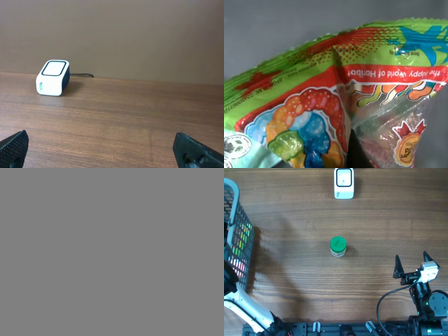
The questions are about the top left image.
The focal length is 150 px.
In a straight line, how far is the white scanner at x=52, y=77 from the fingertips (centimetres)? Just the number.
42.3
